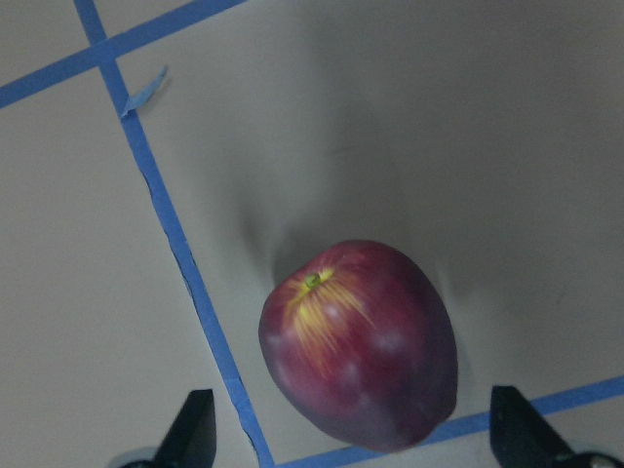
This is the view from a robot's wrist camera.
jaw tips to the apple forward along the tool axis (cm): 0.7
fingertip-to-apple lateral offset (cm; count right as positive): +0.5
